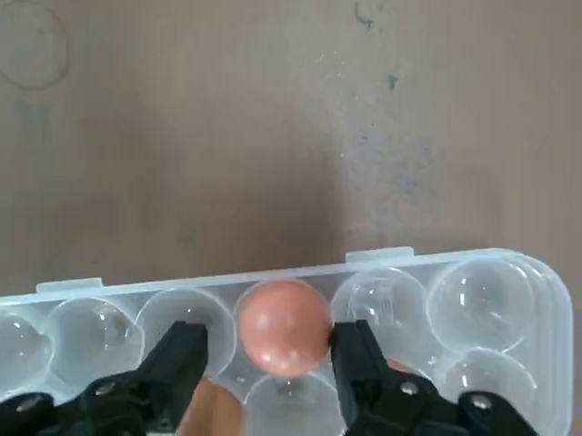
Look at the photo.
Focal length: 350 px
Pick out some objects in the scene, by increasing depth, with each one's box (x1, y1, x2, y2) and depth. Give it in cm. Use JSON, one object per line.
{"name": "brown egg", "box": [238, 280, 332, 377], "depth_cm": 14.7}
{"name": "brown egg", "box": [176, 379, 242, 436], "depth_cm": 16.6}
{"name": "clear plastic egg carton", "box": [0, 248, 573, 436], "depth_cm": 17.5}

